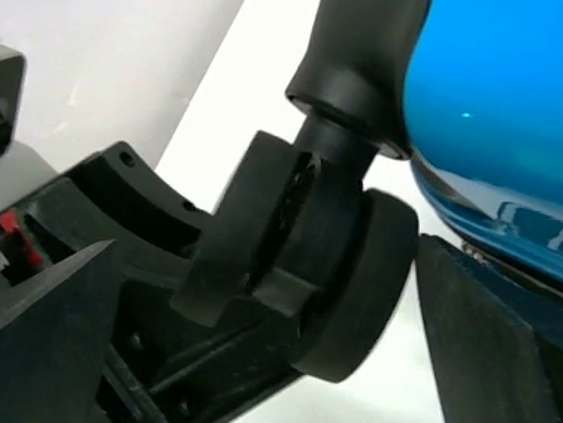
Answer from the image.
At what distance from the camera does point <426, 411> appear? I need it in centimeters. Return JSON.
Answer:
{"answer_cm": 33.9}
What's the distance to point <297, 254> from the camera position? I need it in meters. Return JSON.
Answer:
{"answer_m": 0.158}
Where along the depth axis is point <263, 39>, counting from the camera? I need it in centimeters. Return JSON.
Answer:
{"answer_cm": 68.1}
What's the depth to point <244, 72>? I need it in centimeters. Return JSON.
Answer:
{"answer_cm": 68.0}
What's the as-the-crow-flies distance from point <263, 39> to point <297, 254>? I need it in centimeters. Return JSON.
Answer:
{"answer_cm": 56.5}
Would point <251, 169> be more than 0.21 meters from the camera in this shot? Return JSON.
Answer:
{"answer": false}
